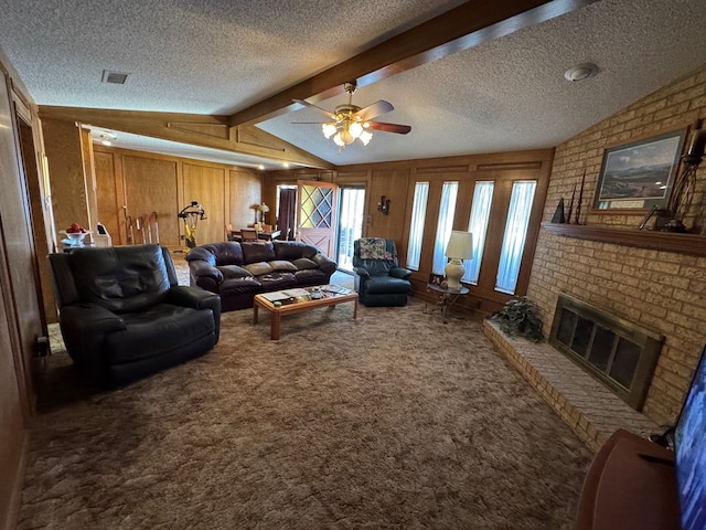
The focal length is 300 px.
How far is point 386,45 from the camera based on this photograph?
2283 millimetres

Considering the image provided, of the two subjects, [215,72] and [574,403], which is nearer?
[574,403]

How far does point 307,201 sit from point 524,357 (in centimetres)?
490

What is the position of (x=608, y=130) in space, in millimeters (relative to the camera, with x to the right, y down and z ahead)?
(2370, -1244, 2764)

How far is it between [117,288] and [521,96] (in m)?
4.02

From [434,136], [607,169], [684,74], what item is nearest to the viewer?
[684,74]

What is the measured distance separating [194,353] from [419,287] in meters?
3.58

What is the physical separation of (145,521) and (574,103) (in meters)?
4.13

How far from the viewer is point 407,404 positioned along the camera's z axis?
2.29 m

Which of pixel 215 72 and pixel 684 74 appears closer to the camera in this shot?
pixel 684 74

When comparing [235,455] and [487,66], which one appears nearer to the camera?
[235,455]

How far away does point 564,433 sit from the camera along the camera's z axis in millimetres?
2104

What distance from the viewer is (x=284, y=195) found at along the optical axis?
27.7 ft

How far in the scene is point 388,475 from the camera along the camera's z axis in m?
1.67

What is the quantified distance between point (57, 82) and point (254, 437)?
11.5ft

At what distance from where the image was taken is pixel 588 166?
2979mm

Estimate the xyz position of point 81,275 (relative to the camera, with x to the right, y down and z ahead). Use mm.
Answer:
(-2275, 88, 2492)

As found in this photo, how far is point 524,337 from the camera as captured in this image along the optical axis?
326 centimetres

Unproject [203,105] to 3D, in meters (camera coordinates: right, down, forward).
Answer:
(-1.94, -2.06, 3.86)

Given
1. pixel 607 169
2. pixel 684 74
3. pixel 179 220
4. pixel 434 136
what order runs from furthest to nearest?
pixel 179 220, pixel 434 136, pixel 607 169, pixel 684 74

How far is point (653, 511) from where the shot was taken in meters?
0.93

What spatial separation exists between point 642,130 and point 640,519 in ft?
9.15

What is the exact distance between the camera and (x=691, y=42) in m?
1.81
